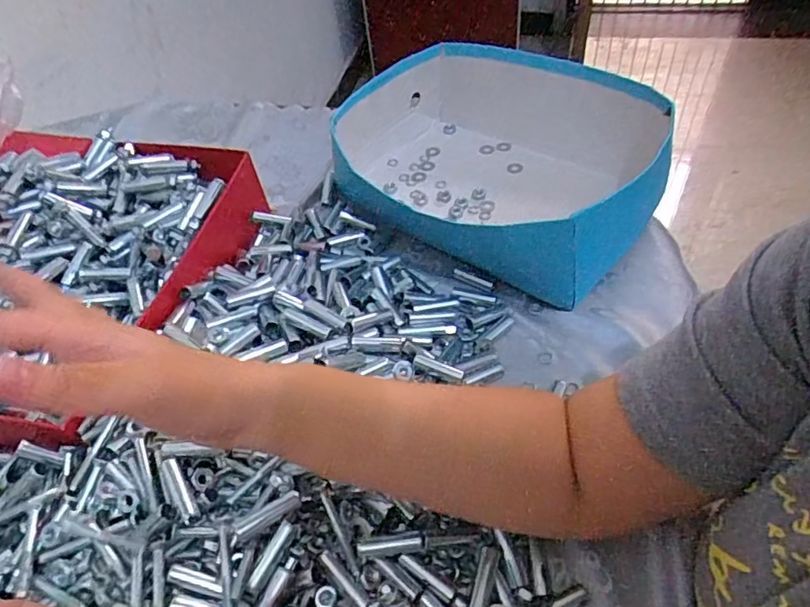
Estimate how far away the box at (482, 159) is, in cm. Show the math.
Edges: (354, 92), (642, 233)
True size ≈ 31.8 cm
Size in pixels = √((642 − 354)² + (233 − 92)²) = 321 px
Focal length ≈ 560 px
Depth = focal length × true size / size in pixels = 560 × 31.8 / 321 = 55.5 cm
